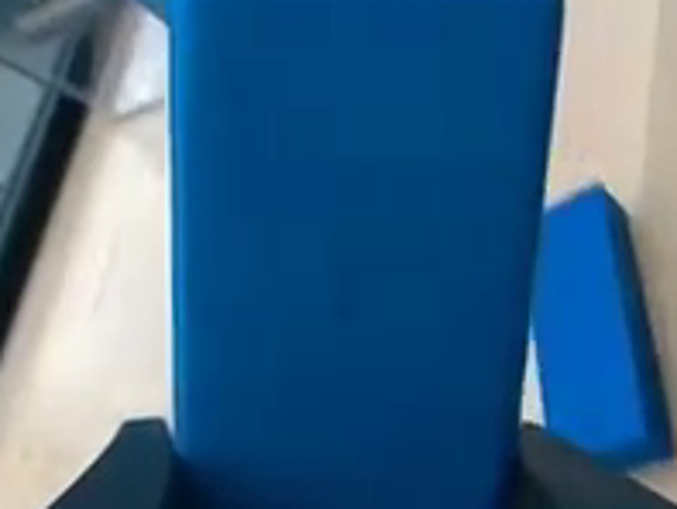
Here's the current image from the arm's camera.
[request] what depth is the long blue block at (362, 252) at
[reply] The camera is separated from the long blue block at (362, 252) by 87 millimeters.
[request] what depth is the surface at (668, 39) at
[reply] The camera is separated from the surface at (668, 39) by 317 millimeters.
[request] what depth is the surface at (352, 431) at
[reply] The camera is separated from the surface at (352, 431) by 91 millimeters.
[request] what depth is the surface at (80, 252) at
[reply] The camera is separated from the surface at (80, 252) by 483 millimeters.
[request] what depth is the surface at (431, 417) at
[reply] The camera is separated from the surface at (431, 417) by 90 millimeters.
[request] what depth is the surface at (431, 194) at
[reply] The camera is separated from the surface at (431, 194) by 86 millimeters.
